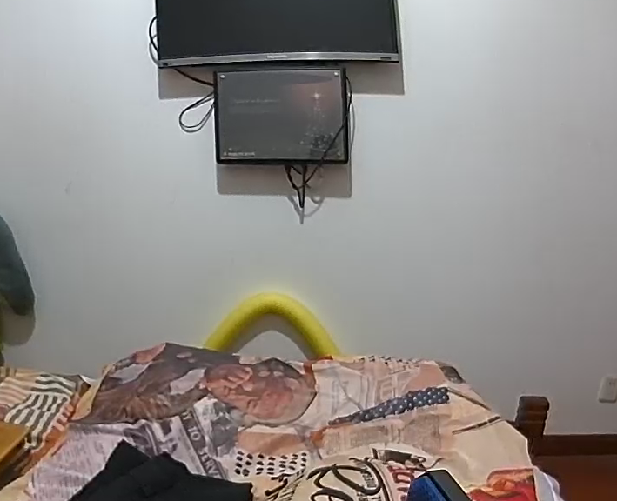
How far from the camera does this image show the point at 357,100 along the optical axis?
163.2cm

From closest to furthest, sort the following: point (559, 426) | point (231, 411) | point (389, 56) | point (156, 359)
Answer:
point (231, 411)
point (156, 359)
point (389, 56)
point (559, 426)

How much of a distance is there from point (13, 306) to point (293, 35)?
4.347 feet

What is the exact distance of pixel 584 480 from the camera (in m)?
1.59

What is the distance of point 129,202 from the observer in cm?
170.7

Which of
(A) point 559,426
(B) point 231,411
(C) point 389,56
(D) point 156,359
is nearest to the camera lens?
(B) point 231,411

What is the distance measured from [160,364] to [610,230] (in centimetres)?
153.6

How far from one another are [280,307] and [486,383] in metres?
0.76

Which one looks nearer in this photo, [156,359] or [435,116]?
[156,359]

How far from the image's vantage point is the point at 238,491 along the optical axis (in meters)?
0.71

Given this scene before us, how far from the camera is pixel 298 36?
1548 millimetres

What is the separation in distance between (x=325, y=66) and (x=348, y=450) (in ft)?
3.83

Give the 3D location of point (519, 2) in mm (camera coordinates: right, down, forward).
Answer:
(738, -826, 1552)

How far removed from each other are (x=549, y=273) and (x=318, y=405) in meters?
1.14

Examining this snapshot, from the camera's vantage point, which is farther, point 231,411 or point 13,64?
point 13,64

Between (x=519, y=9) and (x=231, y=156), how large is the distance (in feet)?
3.58

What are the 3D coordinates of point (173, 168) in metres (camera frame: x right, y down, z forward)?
(-0.426, -0.271, 1.687)

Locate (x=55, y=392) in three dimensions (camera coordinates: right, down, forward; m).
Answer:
(-0.571, 0.320, 1.092)

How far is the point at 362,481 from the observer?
635 millimetres

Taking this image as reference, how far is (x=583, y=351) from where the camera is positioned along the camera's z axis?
1.72 metres

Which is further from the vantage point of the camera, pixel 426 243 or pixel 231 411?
pixel 426 243

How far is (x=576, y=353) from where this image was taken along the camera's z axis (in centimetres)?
172.5

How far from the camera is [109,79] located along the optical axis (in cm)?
165.3
